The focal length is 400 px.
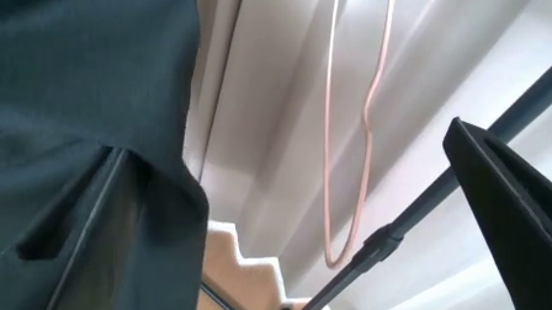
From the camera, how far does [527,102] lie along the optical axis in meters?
0.334

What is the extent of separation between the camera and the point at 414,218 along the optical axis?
475mm

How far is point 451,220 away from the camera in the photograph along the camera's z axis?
79.8 cm

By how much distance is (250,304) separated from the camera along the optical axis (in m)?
1.329

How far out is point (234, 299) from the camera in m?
1.324

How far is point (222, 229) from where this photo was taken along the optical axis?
57.50 inches
